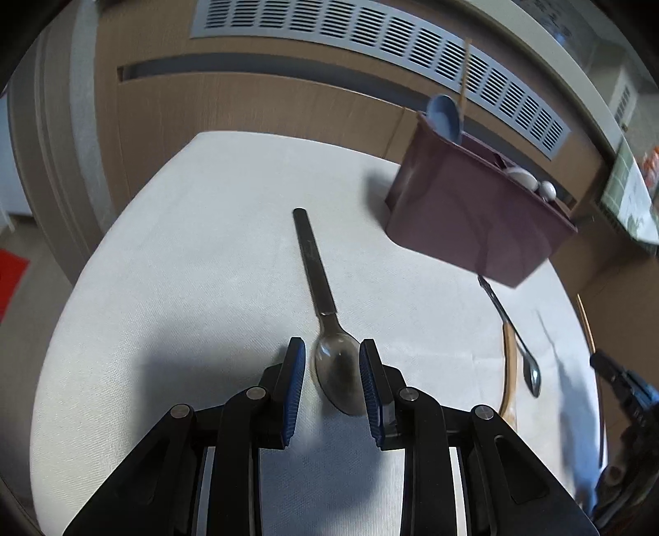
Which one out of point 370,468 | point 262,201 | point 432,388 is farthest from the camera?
point 262,201

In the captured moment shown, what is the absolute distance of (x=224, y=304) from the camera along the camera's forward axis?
0.142 meters

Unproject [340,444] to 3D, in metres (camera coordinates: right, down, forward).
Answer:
(0.005, 0.084, 0.110)

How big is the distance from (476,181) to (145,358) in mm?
245

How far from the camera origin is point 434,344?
0.533 ft

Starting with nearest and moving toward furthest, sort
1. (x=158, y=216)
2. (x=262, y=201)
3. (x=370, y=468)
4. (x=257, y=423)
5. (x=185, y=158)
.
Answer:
(x=257, y=423), (x=370, y=468), (x=158, y=216), (x=262, y=201), (x=185, y=158)

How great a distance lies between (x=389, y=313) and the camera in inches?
6.67

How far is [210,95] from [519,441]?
420 mm

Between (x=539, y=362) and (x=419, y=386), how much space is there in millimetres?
156

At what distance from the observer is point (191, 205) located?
0.186 metres

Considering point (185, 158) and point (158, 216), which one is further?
point (185, 158)

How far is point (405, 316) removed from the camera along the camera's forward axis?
17.1 cm

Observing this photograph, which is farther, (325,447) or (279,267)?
(279,267)

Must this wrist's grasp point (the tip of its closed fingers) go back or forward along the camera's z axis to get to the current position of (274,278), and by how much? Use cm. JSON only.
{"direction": "forward", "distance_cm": 3.3}

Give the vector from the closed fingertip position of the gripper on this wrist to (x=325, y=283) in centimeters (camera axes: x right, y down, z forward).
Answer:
(-0.3, -3.2, 3.8)

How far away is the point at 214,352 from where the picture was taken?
0.123 m

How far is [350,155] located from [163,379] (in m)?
0.322

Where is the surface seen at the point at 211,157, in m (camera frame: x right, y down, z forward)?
(-0.134, -0.136, 0.239)

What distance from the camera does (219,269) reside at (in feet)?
0.513

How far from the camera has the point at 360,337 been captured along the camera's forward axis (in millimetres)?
152

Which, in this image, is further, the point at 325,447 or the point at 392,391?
the point at 325,447

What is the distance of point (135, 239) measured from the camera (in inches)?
5.94

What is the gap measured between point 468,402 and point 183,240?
0.232 metres

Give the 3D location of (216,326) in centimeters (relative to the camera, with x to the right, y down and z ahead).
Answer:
(-6.5, 2.7, 13.2)

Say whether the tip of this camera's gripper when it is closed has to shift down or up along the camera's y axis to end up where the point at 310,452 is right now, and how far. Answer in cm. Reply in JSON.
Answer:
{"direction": "down", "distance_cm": 5.1}

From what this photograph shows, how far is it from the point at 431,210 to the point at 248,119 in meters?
0.270

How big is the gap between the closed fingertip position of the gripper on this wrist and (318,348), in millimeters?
10
